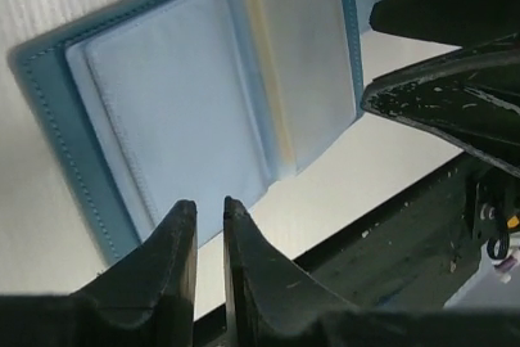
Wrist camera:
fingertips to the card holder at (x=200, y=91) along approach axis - 6 centimetres.
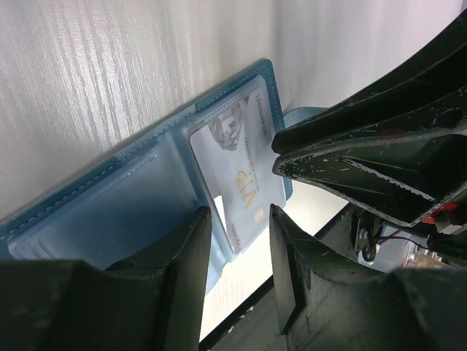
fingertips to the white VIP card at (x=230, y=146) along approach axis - 3 centimetres.
